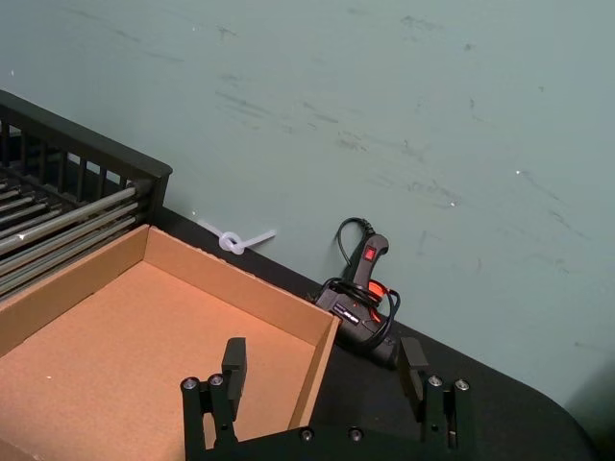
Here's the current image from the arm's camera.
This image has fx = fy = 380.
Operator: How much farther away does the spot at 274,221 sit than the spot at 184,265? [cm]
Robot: 7.6
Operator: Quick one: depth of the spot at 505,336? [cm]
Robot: 39.7
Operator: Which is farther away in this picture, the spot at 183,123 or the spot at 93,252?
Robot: spot at 183,123
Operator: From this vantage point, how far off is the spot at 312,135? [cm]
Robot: 38.6
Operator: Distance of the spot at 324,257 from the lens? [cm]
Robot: 43.2
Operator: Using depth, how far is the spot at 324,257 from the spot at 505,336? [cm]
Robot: 21.0
